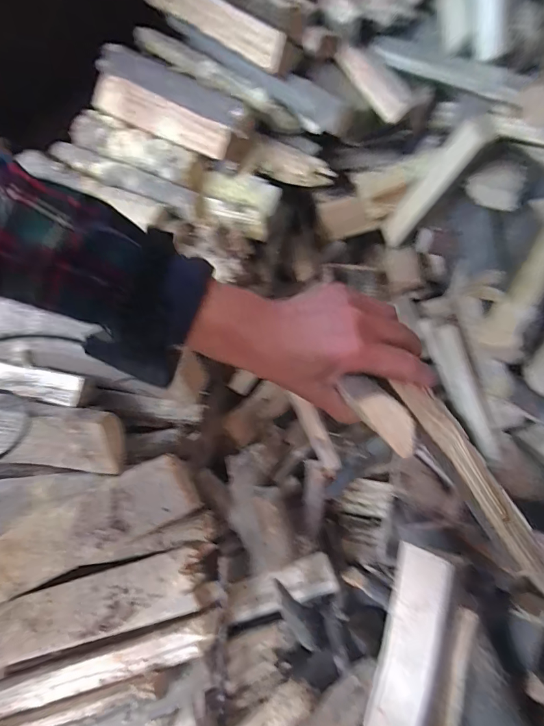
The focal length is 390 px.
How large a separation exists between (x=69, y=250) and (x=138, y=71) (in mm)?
408

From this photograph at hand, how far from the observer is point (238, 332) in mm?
262

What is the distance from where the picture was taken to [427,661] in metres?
0.331

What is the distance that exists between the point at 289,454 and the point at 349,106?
43.5 cm

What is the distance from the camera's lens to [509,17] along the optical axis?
1.334 ft

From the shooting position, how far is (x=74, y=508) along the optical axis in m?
0.403

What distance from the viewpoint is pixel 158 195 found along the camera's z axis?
1.564 feet

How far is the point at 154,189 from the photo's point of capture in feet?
1.569

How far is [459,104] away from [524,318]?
0.307m

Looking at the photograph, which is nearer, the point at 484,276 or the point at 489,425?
the point at 484,276

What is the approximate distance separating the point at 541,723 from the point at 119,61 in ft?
2.868

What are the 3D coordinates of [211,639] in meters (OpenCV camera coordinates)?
(-0.062, 0.284, 0.399)

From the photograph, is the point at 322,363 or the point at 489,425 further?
the point at 489,425

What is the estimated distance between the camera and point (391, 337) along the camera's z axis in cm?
27.4

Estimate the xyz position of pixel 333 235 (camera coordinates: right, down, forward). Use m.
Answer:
(0.089, -0.185, 0.561)

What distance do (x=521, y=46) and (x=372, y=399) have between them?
0.447 metres

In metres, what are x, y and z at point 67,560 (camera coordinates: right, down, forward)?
(-0.207, 0.199, 0.391)

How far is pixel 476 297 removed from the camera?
1.511ft

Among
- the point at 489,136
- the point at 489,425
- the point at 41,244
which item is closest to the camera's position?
the point at 41,244

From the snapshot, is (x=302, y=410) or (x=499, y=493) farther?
(x=302, y=410)

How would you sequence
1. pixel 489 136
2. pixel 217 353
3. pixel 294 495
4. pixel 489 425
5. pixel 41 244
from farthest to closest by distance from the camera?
pixel 294 495 → pixel 489 425 → pixel 489 136 → pixel 217 353 → pixel 41 244

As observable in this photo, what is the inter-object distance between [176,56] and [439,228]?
408 millimetres

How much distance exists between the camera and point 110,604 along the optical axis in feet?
1.339
